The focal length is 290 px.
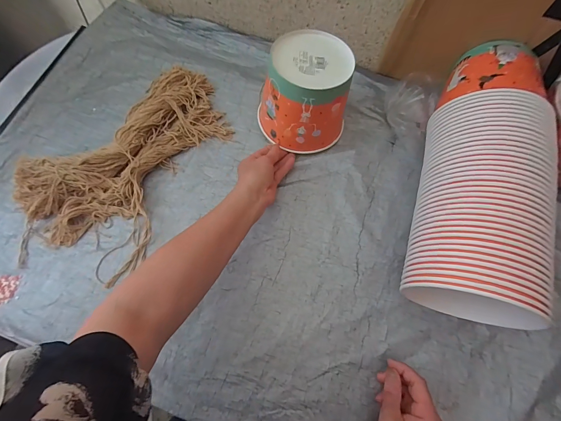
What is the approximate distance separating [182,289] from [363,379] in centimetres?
29.5

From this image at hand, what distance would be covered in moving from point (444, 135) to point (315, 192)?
0.219 metres

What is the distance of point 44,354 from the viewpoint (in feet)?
0.757

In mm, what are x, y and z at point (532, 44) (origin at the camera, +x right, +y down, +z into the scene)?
(401, -265, 457)

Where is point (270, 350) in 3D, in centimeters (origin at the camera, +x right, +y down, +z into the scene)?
(-1.5, 21.0, 43.1)

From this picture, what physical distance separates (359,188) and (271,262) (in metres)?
0.206

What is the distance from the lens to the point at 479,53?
47.4 cm

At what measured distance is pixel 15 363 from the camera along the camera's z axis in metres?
0.216

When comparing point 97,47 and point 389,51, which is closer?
point 389,51

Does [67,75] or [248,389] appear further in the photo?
[67,75]

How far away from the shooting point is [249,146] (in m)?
0.547

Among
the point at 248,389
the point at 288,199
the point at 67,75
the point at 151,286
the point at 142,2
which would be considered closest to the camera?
the point at 151,286

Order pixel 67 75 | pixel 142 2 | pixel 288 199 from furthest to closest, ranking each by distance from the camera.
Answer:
pixel 142 2 → pixel 67 75 → pixel 288 199

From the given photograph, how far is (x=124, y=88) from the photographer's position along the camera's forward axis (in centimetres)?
59.5

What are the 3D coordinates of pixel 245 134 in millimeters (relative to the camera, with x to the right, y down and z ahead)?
(-67, -146, 555)

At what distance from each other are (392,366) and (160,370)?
333 mm

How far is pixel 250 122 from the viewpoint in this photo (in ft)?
1.856

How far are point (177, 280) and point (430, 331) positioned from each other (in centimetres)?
38.1

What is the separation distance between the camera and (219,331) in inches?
17.22

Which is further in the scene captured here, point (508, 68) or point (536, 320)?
point (508, 68)

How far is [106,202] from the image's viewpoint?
0.492 metres

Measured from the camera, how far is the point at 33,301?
1.468 feet

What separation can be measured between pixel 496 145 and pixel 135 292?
19.13 inches
